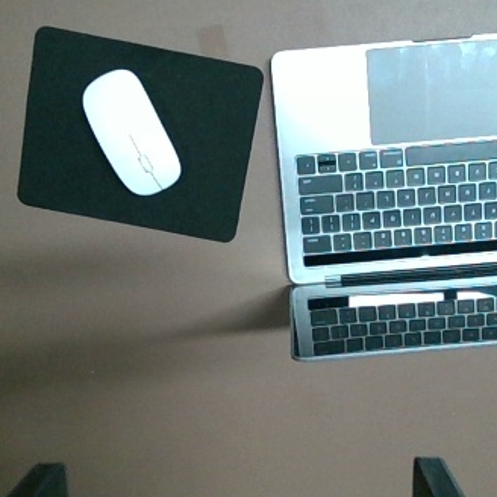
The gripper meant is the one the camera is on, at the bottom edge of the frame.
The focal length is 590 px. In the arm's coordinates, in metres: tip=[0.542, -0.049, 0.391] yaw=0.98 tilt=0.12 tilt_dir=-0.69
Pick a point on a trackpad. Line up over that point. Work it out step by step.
Trackpad: pixel (432, 90)
Going straight down, the gripper lands at: (274, 233)
Offset right in the picture ≈ 0.143 m
Offset up in the picture ≈ 0.127 m
Picture right, in the arm's axes = (cos(yaw), sin(yaw)) = (cos(0.98), sin(0.98)) = (0.557, 0.830)
Picture up, in the arm's axes = (-sin(yaw), cos(yaw)) = (-0.830, 0.557)
Move = offset right · picture right + offset up · picture up = 0.143 · (0.557, 0.830) + 0.127 · (-0.830, 0.557) = (-0.026, 0.189) m
Target = tip + move = (0.542, -0.049) + (-0.026, 0.189) = (0.516, 0.140) m
Length of the move = √((-0.026)² + 0.189²) = 0.191 m
Lined up already (within 0.02 m)? 0.191 ≥ 0.02, so no
